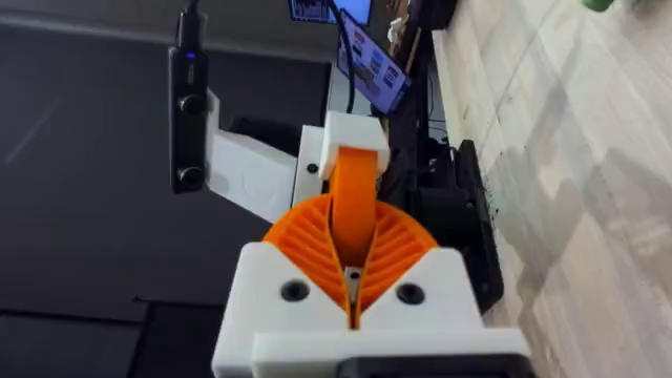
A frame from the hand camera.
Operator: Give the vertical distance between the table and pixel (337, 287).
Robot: roughly 6.6 inches
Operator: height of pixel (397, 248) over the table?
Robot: roughly 5.9 inches
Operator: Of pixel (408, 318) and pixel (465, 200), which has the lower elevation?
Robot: pixel (465, 200)
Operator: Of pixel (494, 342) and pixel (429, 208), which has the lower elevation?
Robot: pixel (429, 208)
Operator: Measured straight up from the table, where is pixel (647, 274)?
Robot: roughly 0.0 inches
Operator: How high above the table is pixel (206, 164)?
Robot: roughly 10.9 inches
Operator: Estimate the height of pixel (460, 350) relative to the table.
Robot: roughly 5.6 inches
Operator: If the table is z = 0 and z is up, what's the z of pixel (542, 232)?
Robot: roughly 0.0 inches
